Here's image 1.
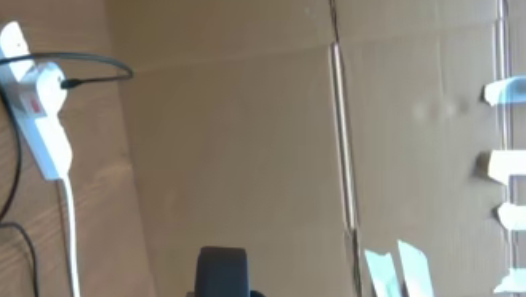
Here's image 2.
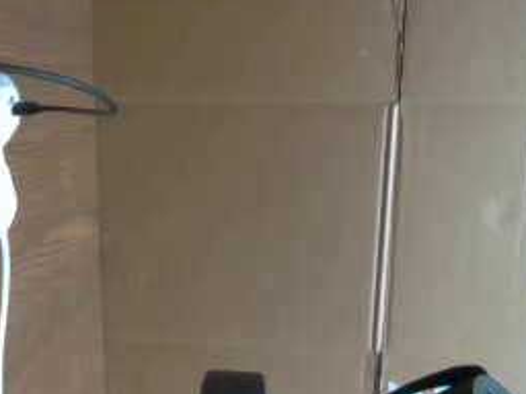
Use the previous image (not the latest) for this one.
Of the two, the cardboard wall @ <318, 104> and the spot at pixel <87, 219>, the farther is the cardboard wall @ <318, 104>.
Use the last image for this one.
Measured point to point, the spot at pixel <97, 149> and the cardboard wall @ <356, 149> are 15.5 inches apart.
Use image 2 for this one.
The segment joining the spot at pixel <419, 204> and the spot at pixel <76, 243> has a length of 19.9 inches.
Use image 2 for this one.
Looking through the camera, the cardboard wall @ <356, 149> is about 39.9 inches away.
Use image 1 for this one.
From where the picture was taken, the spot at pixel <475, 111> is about 42.0 inches away.
